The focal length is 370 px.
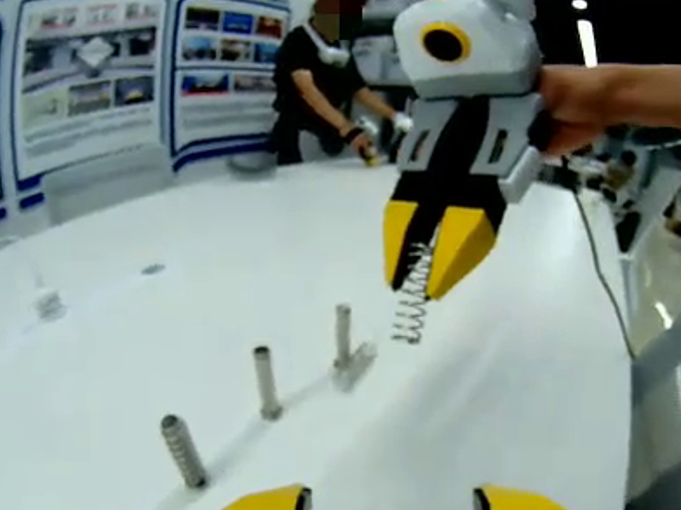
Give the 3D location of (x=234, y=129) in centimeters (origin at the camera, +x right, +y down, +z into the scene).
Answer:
(-75.2, -89.3, 242.7)

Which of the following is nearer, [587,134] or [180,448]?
[180,448]

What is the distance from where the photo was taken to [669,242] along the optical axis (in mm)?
3456

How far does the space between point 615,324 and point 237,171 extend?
1.057m

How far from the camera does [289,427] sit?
0.237 meters

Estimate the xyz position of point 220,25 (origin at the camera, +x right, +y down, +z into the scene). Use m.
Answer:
(-0.828, -1.549, 2.025)

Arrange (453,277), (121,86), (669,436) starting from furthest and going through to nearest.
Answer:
(121,86) > (669,436) > (453,277)

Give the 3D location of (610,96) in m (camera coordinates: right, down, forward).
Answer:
(0.176, -0.119, 0.187)

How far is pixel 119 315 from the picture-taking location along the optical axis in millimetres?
372

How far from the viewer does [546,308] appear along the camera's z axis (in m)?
0.403

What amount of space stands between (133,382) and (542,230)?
80.5cm

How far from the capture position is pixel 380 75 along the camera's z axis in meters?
2.598

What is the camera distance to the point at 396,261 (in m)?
0.185

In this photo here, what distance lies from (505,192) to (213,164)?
8.135 ft

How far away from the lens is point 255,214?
2.436 ft

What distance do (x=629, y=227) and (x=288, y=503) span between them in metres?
1.422

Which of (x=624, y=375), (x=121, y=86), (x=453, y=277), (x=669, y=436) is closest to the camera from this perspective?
(x=453, y=277)

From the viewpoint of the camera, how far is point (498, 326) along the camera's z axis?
36.3 cm

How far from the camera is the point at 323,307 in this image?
39.7 cm

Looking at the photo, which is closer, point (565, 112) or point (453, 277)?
point (453, 277)

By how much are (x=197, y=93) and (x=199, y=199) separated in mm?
1616

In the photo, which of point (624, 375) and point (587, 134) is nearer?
point (587, 134)

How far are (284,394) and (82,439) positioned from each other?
172 mm
